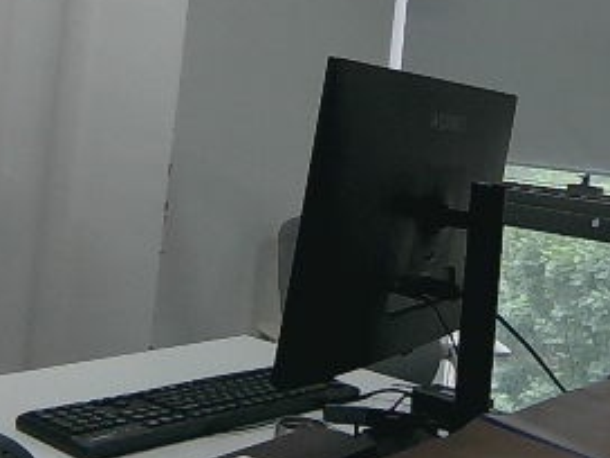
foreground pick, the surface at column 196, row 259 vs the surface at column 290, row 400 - The surface at column 290, row 400.
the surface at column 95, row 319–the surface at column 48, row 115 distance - 0.47 metres.
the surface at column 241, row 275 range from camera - 2.53 metres.
